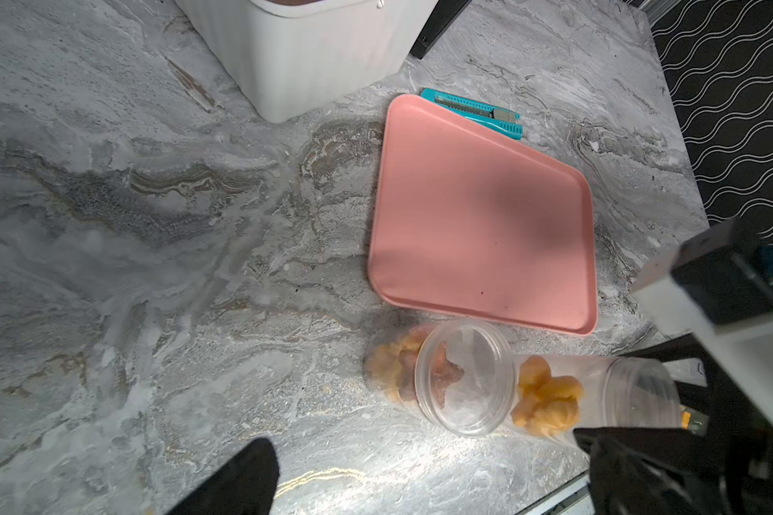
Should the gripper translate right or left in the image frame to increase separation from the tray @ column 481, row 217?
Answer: left
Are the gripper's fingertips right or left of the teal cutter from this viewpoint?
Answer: left
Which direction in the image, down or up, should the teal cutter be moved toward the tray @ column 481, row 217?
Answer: down
